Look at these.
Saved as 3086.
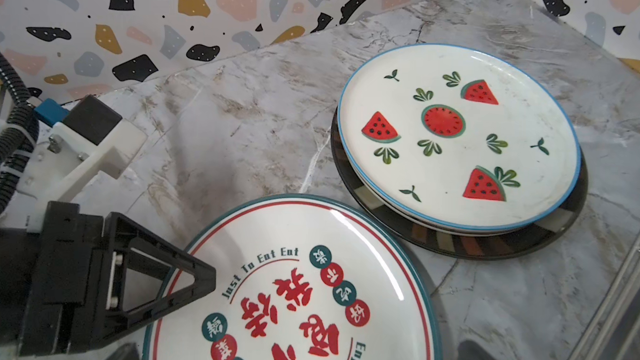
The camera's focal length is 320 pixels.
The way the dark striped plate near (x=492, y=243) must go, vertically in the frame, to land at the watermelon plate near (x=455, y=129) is up.
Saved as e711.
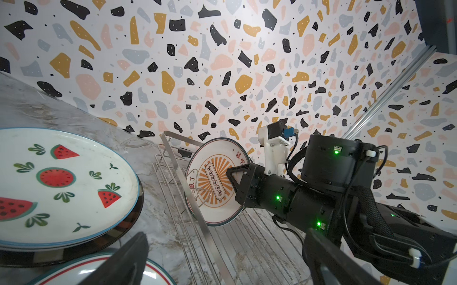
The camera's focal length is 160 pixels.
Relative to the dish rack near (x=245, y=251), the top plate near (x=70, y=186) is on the left in the image.
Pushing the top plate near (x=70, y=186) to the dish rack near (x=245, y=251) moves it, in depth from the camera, farther
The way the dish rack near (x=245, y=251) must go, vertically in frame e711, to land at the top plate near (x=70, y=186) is up.
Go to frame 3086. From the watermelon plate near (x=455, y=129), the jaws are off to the left as seen in the photo.
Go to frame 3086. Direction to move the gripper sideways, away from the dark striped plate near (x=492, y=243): left.
